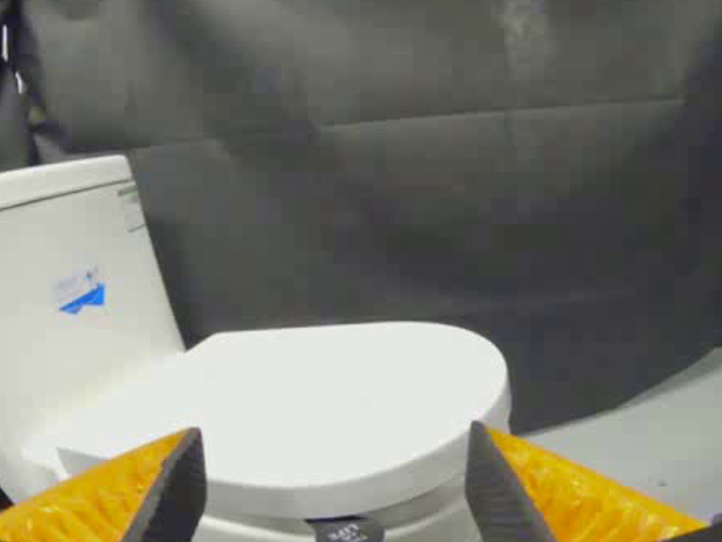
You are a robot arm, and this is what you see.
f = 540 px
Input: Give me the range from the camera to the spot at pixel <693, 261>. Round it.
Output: 90 cm
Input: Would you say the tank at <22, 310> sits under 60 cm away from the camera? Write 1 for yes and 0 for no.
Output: 1
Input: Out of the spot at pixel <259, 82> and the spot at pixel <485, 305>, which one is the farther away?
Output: the spot at pixel <485, 305>
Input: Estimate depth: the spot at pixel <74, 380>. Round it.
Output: 51 cm
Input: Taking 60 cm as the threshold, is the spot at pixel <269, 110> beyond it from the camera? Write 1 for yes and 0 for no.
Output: 1
